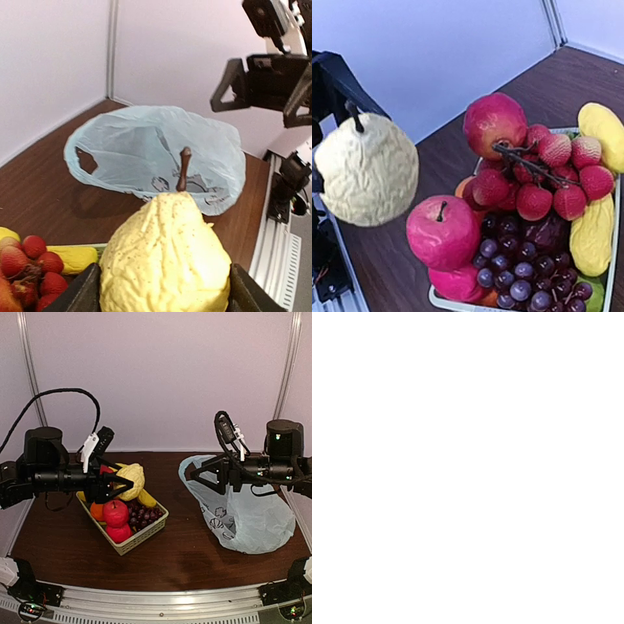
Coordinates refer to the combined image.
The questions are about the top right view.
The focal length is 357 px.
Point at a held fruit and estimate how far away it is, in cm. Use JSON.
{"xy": [368, 169], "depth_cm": 19.6}
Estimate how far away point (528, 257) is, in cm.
35.1
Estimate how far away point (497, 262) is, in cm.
34.8
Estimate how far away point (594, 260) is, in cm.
33.9
